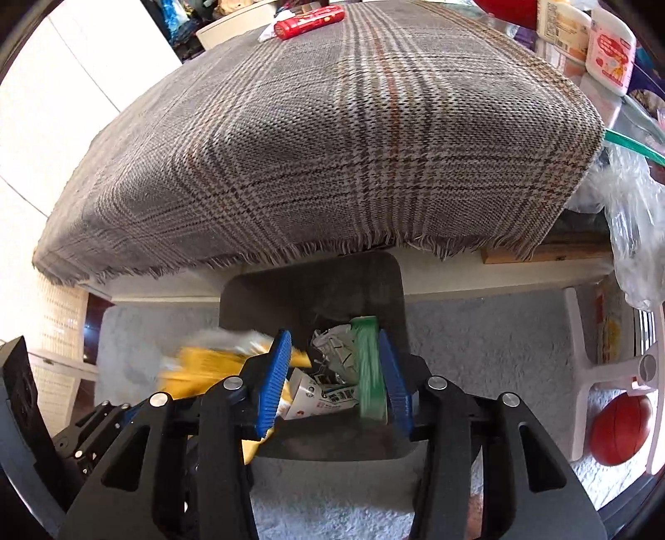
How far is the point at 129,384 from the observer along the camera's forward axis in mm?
530

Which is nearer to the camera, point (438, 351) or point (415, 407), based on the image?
point (415, 407)

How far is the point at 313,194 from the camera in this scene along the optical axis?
0.536 ft

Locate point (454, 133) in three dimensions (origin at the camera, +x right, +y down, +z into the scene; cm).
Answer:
(6.3, -7.2, 10.7)

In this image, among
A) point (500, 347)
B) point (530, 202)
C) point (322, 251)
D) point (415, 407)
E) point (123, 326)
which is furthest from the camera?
point (123, 326)

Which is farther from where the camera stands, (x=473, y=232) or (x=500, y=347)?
(x=500, y=347)

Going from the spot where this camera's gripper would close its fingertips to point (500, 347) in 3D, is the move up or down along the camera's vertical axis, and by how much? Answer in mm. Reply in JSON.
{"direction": "down", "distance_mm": 94}

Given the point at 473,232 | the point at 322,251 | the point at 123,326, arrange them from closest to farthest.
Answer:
the point at 473,232
the point at 322,251
the point at 123,326

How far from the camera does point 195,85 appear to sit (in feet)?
0.705

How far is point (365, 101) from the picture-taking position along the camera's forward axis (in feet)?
0.340

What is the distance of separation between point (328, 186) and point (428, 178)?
0.063 m

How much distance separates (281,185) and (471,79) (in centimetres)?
13.6

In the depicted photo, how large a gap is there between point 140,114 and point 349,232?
0.412 meters

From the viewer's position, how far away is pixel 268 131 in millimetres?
117

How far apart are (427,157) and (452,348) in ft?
1.188

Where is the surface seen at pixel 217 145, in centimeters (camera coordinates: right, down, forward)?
(-6.6, -7.4, 12.4)

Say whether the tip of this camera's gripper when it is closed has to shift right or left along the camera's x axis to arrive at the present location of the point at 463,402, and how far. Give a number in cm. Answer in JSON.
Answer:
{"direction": "right", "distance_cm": 3.9}

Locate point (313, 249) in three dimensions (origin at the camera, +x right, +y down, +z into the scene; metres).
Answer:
(-0.017, -0.023, 0.241)

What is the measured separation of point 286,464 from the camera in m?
0.376

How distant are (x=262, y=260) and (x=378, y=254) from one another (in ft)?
0.389

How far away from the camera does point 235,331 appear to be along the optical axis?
0.248m

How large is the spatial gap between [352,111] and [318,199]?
7.1cm

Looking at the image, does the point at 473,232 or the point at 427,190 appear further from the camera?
the point at 473,232

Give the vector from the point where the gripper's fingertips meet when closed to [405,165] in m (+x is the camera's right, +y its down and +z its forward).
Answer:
(0.041, -0.099, 0.005)

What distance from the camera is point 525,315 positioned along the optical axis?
0.371 meters

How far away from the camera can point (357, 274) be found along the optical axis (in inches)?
9.31

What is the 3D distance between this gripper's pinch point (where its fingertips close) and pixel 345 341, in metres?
0.275
